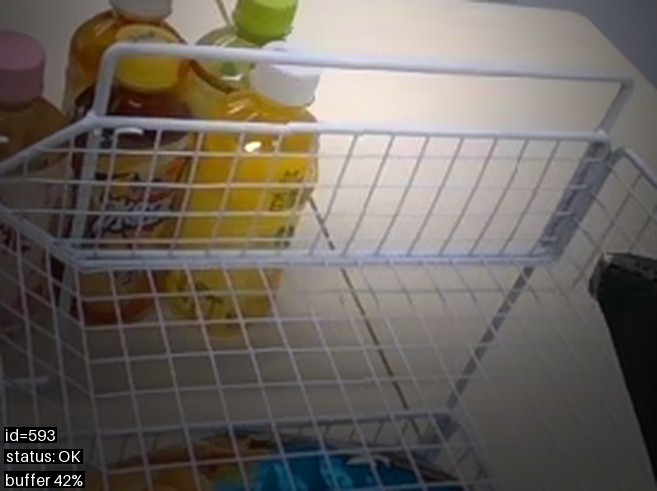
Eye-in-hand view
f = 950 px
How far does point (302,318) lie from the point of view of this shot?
Maybe 52.7 centimetres.

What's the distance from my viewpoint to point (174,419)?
The camera is 45.1 centimetres from point (174,419).

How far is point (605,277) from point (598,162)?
Straight line: 25.9 centimetres.

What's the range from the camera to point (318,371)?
50.2 centimetres or so.

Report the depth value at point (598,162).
I'd estimate 35.7 centimetres.

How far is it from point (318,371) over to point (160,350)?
Somewhere around 8.4 centimetres.

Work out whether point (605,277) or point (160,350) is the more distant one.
Point (160,350), by depth.

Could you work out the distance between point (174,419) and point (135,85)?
They're about 16.0 centimetres apart.

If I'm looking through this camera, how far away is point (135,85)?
Roughly 41.8 centimetres from the viewpoint.

